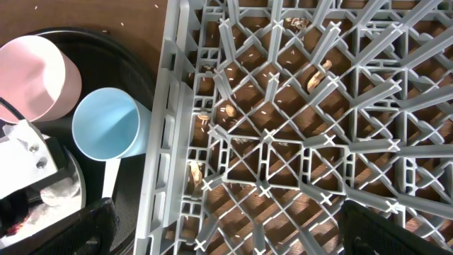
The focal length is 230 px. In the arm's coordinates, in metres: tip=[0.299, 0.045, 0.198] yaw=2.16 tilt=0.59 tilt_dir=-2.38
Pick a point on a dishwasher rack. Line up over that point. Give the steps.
Dishwasher rack: pixel (282, 142)
Spot straight below the gripper: (242, 180)
Offset right in the picture ≈ 0.049 m
Offset up in the picture ≈ 0.047 m
Picture right, in the arm's axes = (cos(yaw), sin(yaw)) = (cos(2.16), sin(2.16)) = (-0.556, 0.831)
Picture up, in the arm's axes = (-sin(yaw), cos(yaw)) = (-0.831, -0.556)
Move = offset right × picture right + offset up × picture up = 0.049 × (-0.556, 0.831) + 0.047 × (-0.831, -0.556) = (-0.066, 0.015) m
Goal = tip + move = (0.299, 0.045) + (-0.066, 0.015) = (0.233, 0.060) m
Length of the move = √((-0.066)² + 0.015²) = 0.068 m
Lined up already (within 0.02 m)? 0.068 ≥ 0.02, so no
